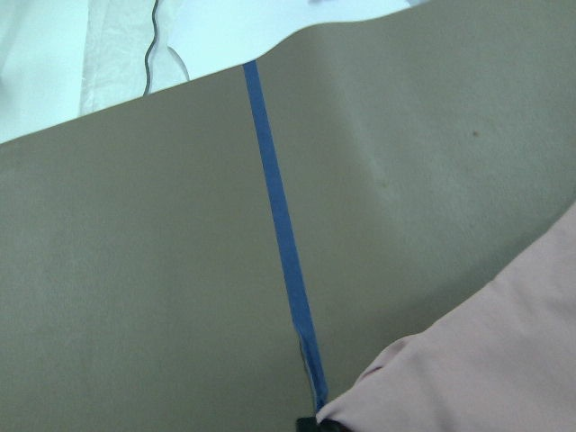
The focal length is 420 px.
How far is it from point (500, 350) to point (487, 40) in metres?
0.193

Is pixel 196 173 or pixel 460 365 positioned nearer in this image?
pixel 460 365

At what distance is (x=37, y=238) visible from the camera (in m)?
0.272

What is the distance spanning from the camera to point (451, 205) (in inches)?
8.80

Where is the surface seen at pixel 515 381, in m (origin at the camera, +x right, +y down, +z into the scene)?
(0.098, 0.070, 0.180)

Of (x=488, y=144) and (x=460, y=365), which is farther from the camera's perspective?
(x=488, y=144)

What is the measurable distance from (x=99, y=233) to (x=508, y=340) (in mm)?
235

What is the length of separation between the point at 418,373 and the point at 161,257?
15.3 centimetres

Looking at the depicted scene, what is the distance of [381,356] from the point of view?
18.4 centimetres

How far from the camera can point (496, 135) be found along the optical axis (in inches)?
9.28

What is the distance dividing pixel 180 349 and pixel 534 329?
17.1 centimetres

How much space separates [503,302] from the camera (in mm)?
193

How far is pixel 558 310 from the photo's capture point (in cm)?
18.8

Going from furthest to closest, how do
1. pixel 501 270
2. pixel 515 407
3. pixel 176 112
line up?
pixel 176 112, pixel 501 270, pixel 515 407

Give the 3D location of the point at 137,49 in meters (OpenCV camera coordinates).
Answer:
(-0.167, -0.186, 0.462)

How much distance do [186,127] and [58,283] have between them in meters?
0.128

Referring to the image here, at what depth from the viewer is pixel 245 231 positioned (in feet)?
0.796

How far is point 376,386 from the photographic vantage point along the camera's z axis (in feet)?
0.559

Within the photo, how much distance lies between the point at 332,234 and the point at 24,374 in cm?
18.9

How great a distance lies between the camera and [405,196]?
231 millimetres

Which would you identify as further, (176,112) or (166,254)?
(176,112)

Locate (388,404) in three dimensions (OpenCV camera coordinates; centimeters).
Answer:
(4.0, 7.5, 16.9)

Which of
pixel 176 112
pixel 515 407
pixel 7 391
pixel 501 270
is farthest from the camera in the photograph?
pixel 176 112
